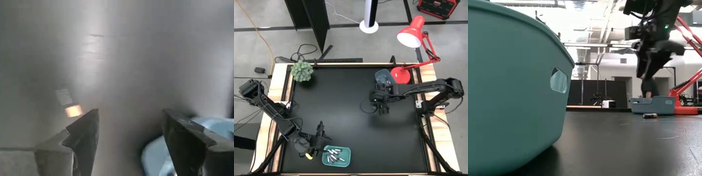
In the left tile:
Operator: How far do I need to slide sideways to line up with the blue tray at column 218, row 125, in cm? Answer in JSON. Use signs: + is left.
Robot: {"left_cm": -16.4}
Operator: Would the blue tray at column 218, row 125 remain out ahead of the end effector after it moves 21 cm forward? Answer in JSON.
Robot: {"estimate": false}
